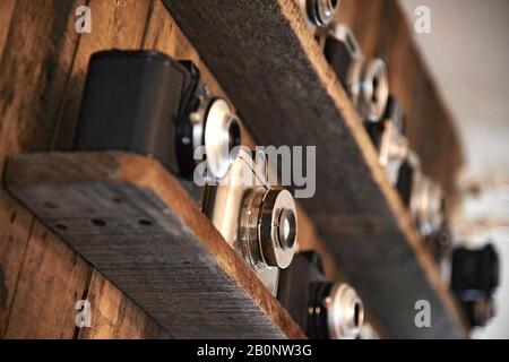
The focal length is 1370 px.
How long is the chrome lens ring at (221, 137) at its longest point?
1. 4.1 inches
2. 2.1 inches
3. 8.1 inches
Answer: 2.
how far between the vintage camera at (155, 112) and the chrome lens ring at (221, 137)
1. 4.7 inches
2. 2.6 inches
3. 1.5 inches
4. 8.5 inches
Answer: 2.
